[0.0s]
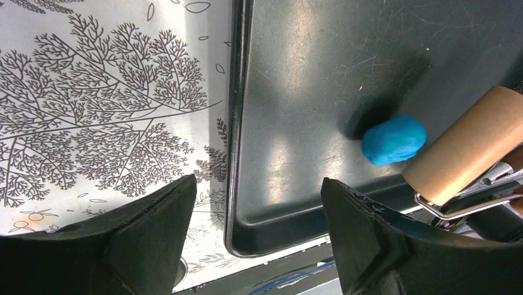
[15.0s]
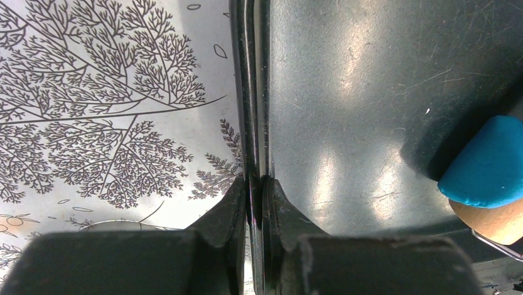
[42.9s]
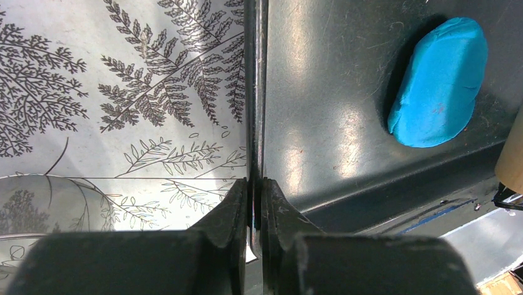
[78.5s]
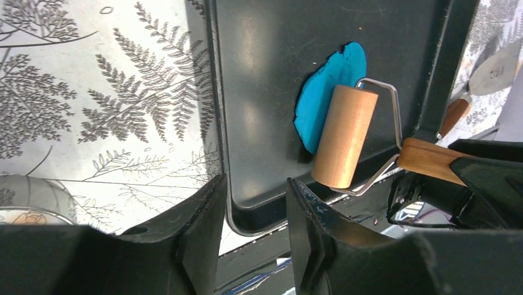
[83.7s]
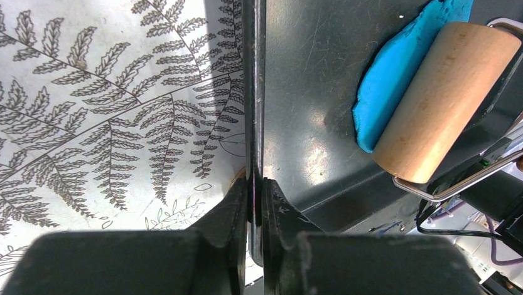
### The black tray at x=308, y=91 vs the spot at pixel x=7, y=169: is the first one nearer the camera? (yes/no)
no

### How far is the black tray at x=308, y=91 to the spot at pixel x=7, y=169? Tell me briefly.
The distance is about 0.127 m.

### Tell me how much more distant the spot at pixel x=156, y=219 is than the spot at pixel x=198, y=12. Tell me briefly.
Just about 0.041 m.

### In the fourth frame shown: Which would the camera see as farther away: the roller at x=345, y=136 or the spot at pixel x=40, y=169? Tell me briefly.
My answer is the roller at x=345, y=136.

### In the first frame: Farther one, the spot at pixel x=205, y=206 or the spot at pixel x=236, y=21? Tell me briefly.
The spot at pixel x=205, y=206, by depth.

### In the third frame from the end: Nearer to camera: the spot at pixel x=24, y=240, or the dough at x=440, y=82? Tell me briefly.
Going with the spot at pixel x=24, y=240.

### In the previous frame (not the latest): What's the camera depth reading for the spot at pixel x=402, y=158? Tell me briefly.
Depth: 0.239 m.

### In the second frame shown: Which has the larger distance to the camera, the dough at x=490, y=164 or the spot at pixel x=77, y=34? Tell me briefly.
The dough at x=490, y=164 is more distant.

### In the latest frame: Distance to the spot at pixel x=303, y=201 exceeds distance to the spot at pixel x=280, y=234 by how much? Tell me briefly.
Around 0.125 m deeper.

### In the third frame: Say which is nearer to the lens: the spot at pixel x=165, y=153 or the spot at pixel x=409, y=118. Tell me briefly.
The spot at pixel x=165, y=153 is nearer the lens.

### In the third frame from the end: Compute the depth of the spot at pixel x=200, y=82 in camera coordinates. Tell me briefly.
Close to 0.125 m.

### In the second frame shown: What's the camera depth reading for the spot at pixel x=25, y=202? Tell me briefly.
It's roughly 0.133 m from the lens.

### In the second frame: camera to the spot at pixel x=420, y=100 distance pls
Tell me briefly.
Its depth is about 0.142 m.

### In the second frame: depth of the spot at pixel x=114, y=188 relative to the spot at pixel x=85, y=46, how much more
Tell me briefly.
by 0.040 m

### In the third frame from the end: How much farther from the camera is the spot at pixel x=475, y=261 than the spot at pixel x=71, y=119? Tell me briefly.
About 0.417 m further away.

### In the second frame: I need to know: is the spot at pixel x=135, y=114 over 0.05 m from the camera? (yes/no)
yes

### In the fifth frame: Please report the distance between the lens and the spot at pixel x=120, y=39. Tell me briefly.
Looks like 0.086 m.

